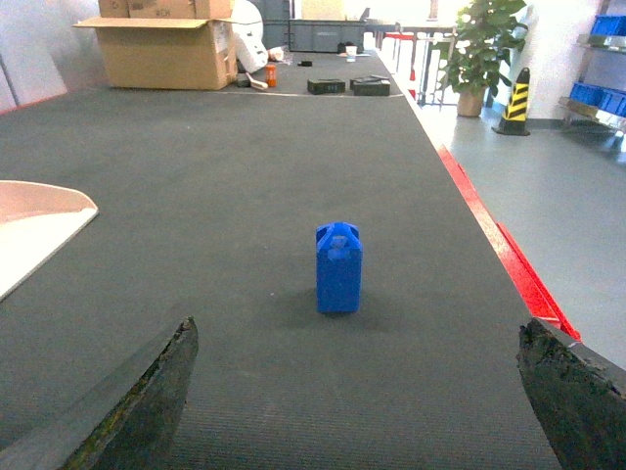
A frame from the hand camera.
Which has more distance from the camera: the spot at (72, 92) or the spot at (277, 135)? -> the spot at (72, 92)
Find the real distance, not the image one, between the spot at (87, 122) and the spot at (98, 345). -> 95.6 cm
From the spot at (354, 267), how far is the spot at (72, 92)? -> 160.3 cm
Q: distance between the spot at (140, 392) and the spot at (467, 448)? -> 30.1 cm
